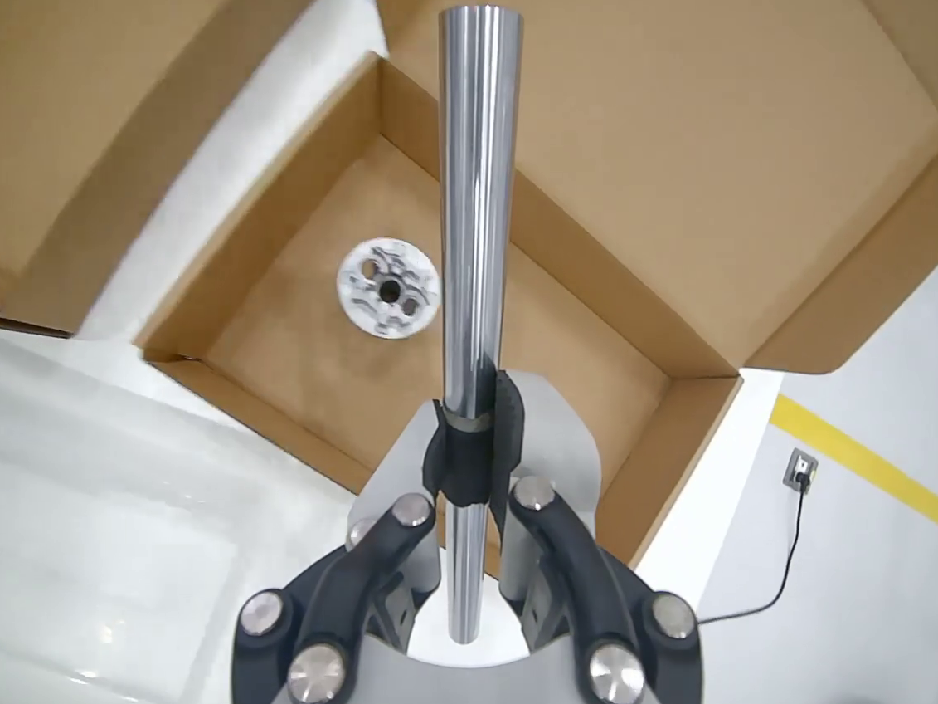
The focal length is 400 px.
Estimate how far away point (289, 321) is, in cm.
26.5
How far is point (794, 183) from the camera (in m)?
0.230
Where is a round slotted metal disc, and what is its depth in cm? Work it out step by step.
Pixel: (387, 282)
Edge pixels: (388, 237), (388, 339)
Size in pixels = 339 - 237 = 102 px
Real size ≈ 5.9 cm
Depth = focal length × real size / size in pixels = 400 × 5.9 / 102 = 23.1 cm
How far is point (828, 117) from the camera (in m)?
0.216
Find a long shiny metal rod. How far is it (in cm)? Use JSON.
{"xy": [480, 41], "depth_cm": 7.3}
